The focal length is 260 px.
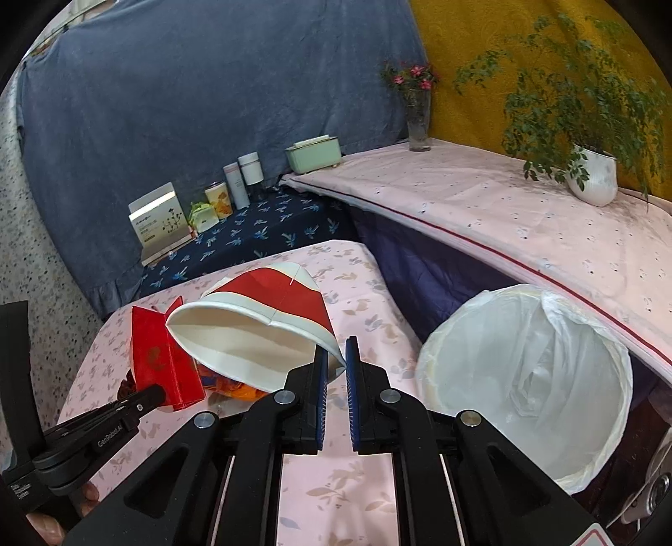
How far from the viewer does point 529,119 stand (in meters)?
0.400

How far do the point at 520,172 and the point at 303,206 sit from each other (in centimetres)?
70.6

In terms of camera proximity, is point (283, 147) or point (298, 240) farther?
point (283, 147)

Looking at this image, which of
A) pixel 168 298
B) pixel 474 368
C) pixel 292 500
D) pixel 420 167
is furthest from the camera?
pixel 420 167

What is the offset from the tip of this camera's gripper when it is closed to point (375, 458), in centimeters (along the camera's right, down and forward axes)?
(3.1, 11.4, 5.6)

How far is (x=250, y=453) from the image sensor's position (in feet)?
0.171

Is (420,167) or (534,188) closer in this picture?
(534,188)

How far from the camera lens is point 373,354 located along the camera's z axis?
0.274 m

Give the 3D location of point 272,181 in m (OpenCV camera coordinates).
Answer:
(-0.276, -0.426, 1.022)

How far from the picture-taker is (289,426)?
6.8 centimetres

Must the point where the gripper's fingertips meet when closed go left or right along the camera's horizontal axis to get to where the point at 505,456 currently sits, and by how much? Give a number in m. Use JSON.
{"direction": "right", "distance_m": 0.043}

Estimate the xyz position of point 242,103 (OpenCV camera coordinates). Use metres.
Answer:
(-0.369, -0.694, 0.783)

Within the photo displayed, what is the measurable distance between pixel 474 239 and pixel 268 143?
899mm

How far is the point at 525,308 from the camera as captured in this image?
0.907 ft

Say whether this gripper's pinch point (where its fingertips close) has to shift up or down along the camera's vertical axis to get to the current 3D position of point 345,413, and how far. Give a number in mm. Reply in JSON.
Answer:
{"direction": "down", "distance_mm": 89}

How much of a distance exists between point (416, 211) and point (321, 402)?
17.83 inches

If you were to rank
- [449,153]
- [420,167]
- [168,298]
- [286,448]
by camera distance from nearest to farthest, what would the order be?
[286,448]
[168,298]
[420,167]
[449,153]

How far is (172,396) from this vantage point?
0.565 feet

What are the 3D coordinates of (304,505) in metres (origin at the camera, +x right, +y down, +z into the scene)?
(-0.028, 0.188, 0.158)

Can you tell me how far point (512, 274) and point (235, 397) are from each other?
390 millimetres

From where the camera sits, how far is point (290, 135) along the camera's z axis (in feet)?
3.098

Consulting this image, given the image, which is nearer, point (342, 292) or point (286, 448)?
point (286, 448)

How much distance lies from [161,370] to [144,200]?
922mm

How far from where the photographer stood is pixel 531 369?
300 millimetres

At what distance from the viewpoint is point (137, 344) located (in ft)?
0.552

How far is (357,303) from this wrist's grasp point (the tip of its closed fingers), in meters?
0.218
